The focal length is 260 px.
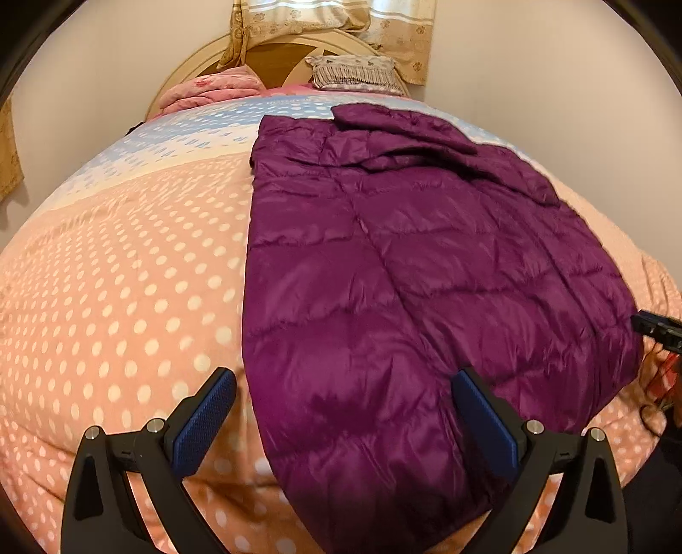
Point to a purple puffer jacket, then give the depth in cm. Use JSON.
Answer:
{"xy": [405, 264], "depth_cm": 15.8}

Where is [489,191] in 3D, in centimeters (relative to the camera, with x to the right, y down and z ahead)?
(17.1, -11.9, 25.5)

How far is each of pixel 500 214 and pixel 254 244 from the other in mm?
218

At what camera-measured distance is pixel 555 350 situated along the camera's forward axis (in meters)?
0.13

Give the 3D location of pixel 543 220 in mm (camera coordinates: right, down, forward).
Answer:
(234, -85, 231)

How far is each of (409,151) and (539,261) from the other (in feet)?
0.61

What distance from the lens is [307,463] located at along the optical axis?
0.09 meters

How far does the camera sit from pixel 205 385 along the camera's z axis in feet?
0.30

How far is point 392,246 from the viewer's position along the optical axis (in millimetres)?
170

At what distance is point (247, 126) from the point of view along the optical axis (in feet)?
1.54

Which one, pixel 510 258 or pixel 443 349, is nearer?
pixel 443 349

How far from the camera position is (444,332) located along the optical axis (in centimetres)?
12.8

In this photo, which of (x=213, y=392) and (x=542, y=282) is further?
(x=542, y=282)

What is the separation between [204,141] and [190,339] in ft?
1.53

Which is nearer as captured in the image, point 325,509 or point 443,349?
point 325,509

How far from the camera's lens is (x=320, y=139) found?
305mm

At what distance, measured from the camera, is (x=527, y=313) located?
0.14 meters

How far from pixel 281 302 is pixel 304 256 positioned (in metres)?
0.04
